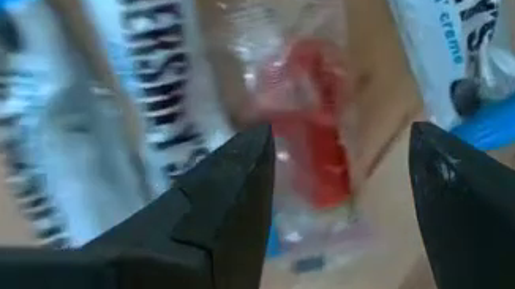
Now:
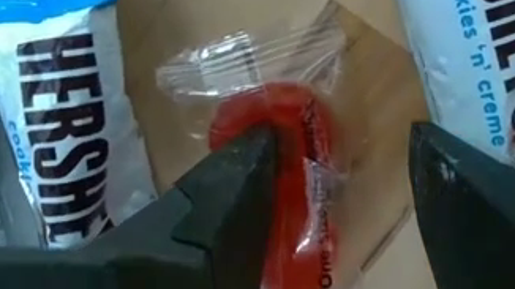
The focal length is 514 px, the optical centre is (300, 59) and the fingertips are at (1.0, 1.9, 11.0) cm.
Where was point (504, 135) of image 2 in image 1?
[463, 55]
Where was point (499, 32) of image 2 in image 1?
out of view
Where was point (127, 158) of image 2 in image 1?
[200, 73]
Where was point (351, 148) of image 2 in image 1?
[359, 66]
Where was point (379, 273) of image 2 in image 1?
[383, 178]
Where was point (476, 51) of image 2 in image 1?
out of view
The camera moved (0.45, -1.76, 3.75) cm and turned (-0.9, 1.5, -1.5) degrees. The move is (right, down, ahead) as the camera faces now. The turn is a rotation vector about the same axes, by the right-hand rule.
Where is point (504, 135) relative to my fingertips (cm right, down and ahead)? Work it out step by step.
In image 1: (463, 55)
Lens distortion: small
With the camera's turn undone = (463, 55) rotated by (0.9, -1.5, 1.5) degrees = (448, 51)
Parallax in y = 51 - 135 = -84 px
Pixels from centre = 51 - 59 = -8 px
Depth = (focal length * move down - pixels from centre * move ahead) / parallax = (514 * (-1.76) - (-8) * 3.75) / (-84) = (-904.64 - (-30)) / (-84) = -874.64 / (-84) = 10.4 cm
Right of the camera = (x - centre x) * depth / focal length = (504 - 300) * 10.4 / 514 = 4.1 cm
Down from the camera = (y - centre y) * depth / focal length = (135 - 59) * 10.4 / 514 = 1.5 cm
From the fingertips = (right, down, depth) - fingertips = (4.1, 1.5, 10.4) - (1.0, 1.9, 11.0) = (3.1, -0.4, -0.6) cm
Between the fingers? maybe
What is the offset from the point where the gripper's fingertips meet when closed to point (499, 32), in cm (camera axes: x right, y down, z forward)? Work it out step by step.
In image 1: out of view, so can't triangulate
Depth: about 9.1 cm
Right of the camera = (x - centre x) * depth / focal length = (499 - 300) * 9.1 / 514 = 3.5 cm
Down from the camera = (y - centre y) * depth / focal length = (32 - 59) * 9.1 / 514 = -0.5 cm
From the fingertips = (right, down, depth) - fingertips = (3.5, -0.5, 9.1) - (1.0, 1.9, 11.0) = (2.5, -2.4, -1.9) cm
Between the fingers? no
